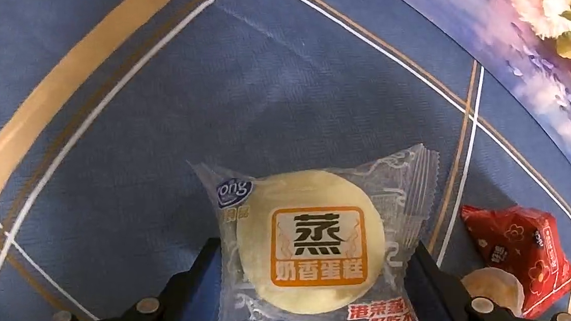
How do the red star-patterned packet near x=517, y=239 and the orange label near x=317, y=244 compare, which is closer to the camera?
The orange label.
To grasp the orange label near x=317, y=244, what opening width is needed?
3 cm.
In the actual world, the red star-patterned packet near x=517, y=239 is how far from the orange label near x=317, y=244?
13 cm.
